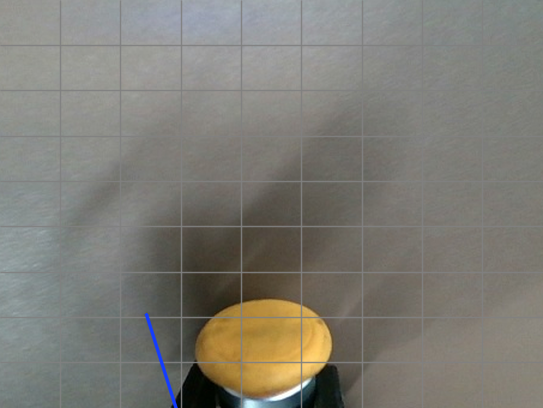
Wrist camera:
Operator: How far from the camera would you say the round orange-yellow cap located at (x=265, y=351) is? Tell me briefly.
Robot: Around 0.126 m.
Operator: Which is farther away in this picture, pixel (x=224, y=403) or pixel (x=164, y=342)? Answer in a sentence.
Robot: Pixel (x=164, y=342) is further.
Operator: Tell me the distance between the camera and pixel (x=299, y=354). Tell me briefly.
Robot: Around 0.125 m.
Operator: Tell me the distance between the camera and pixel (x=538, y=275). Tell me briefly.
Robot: Roughly 0.155 m.
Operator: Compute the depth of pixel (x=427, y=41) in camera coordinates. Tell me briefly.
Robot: 0.131 m, roughly.
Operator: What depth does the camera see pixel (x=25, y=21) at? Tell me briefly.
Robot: Approximately 0.123 m.
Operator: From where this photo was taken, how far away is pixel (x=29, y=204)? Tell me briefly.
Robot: 0.136 m from the camera.
